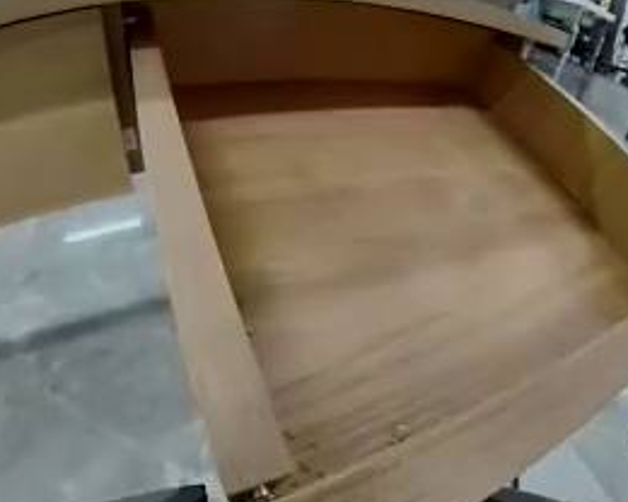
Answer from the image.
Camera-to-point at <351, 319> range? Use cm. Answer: 16.7 centimetres.
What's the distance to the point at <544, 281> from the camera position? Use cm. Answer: 21.0 centimetres.
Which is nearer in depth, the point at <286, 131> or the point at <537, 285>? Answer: The point at <537, 285>.
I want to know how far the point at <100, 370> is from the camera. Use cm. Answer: 46.0 centimetres.
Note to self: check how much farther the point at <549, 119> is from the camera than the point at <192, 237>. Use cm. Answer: 20.4 centimetres.
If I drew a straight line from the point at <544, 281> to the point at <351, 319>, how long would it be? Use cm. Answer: 13.9 centimetres.
